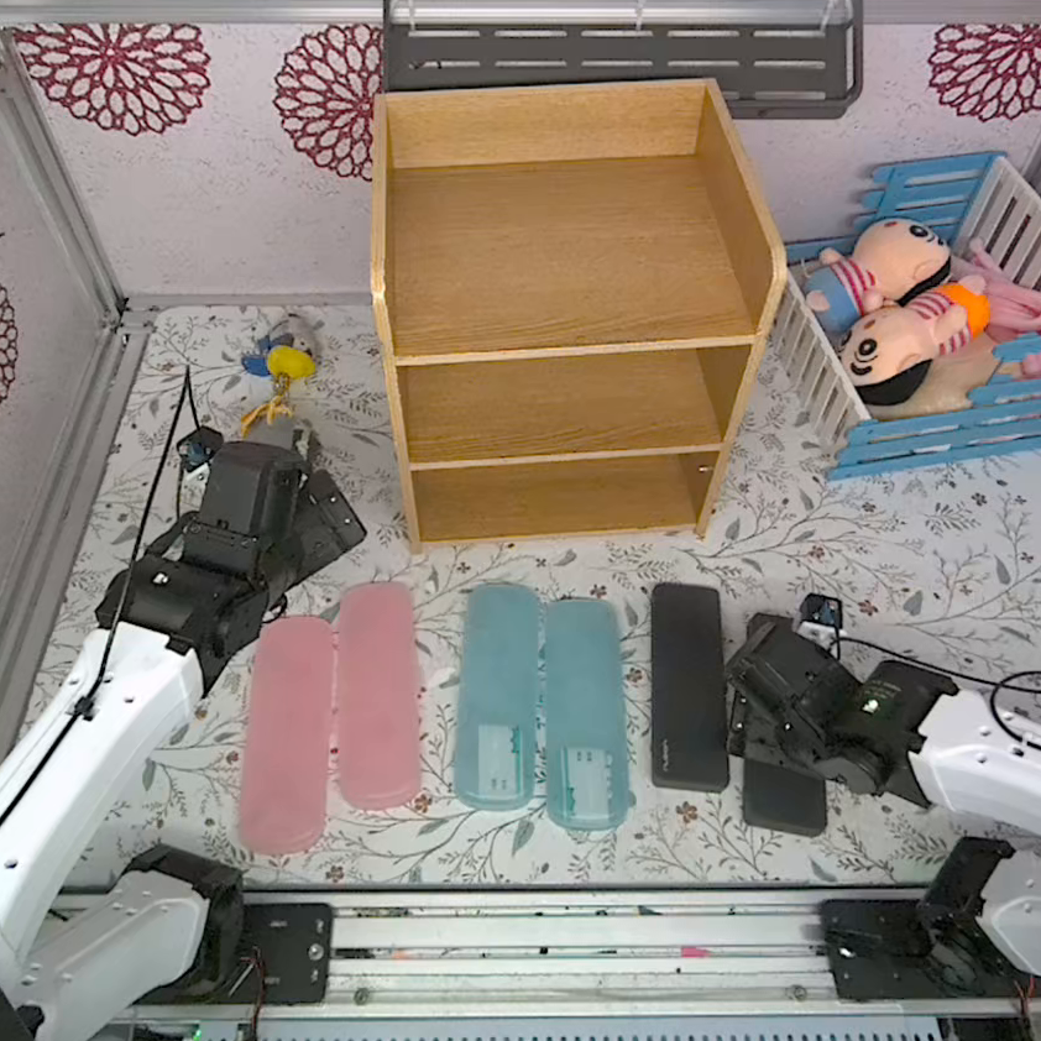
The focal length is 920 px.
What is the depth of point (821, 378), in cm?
106.9
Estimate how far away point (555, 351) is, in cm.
76.0
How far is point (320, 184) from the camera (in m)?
1.15
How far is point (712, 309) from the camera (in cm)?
78.2
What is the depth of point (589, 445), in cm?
88.5
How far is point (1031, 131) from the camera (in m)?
1.10
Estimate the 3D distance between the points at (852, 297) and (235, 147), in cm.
75.7
